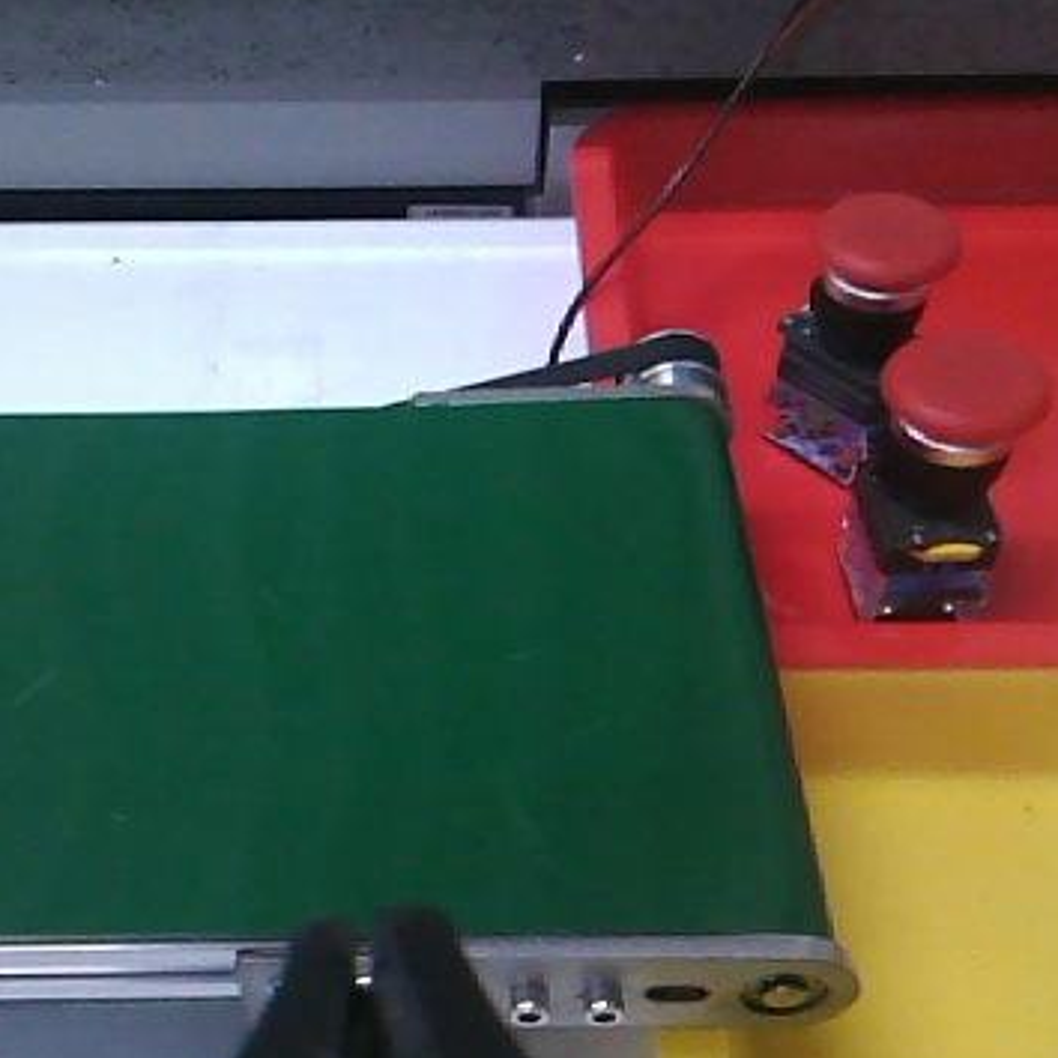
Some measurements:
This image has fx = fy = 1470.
To be centred horizontally in the shot, must the round red mushroom-capped button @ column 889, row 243 move to the right or to the left?
left
With an aperture of 63 mm, is the gripper wide enough for the round red mushroom-capped button? Yes or no?
yes
